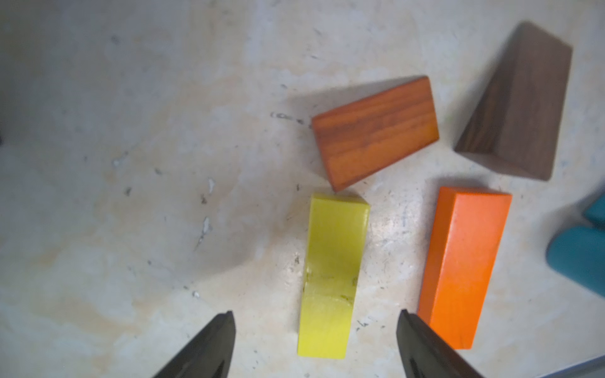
Question: Which is closer to the camera if you compare the orange bar at (x=464, y=265) and the reddish-brown wedge at (x=374, y=132)?
Answer: reddish-brown wedge

Question: Estimate how far from the lens the spot at pixel (x=177, y=123) is. [mm] Number only.
Answer: 101

Question: If I'm looking through this camera, how far away is the yellow bar at (x=332, y=274)? [mm] Number only.
Answer: 101

Question: Compute the depth of the dark brown wedge at (x=523, y=104) in camera coordinates. [mm] Number only.
Answer: 90

Question: Find which of the spot at pixel (x=495, y=238) and the spot at pixel (x=144, y=361) lies farther from the camera.
Answer: spot at pixel (x=144, y=361)

Question: How far are the reddish-brown wedge at (x=374, y=132) and the spot at pixel (x=177, y=123) from each other? [mm] Number only.
Answer: 91

Question: Say whether the spot at pixel (x=262, y=57) is located less than 70 mm from the camera that shot this. Yes or no?
Answer: No.

Question: If you measured straight from the yellow bar at (x=332, y=274) to the dark brown wedge at (x=523, y=104) with a ruler, what would you get? [mm] Number only.
Answer: 108

